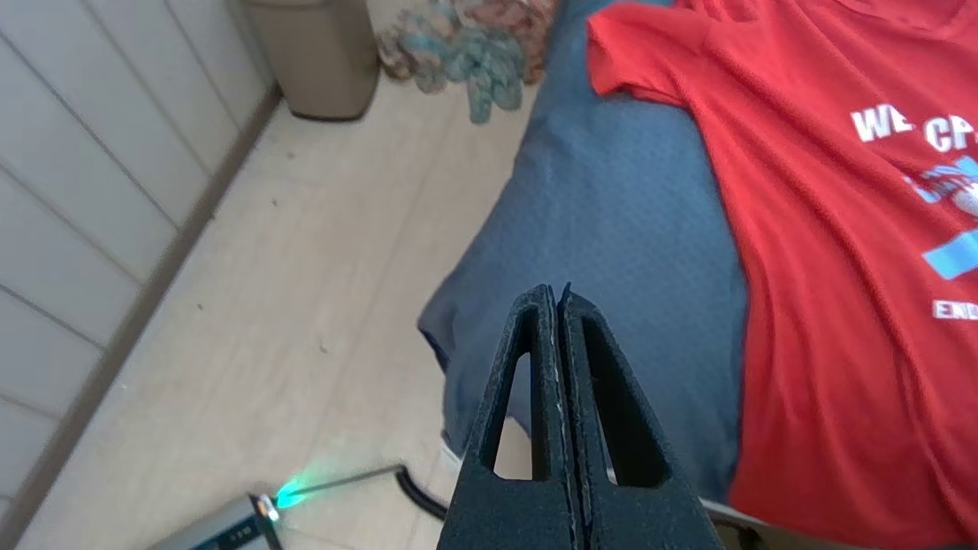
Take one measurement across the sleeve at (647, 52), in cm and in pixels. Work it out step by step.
True span ≈ 9.1 cm
Edge pixels: (587, 43), (700, 60)
Span in pixels = sqrt((700 - 587)^2 + (60 - 43)^2) = 114 px
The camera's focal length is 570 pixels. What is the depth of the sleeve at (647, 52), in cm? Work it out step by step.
Depth = focal length * true span / span in pixels = 570 * 9.1 / 114 = 45.5 cm
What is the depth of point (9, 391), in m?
0.905
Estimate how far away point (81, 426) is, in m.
1.018
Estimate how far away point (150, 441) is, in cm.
99.8
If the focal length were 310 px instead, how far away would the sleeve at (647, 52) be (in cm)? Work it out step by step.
Depth = focal length * true span / span in pixels = 310 * 9.1 / 114 = 24.7 cm
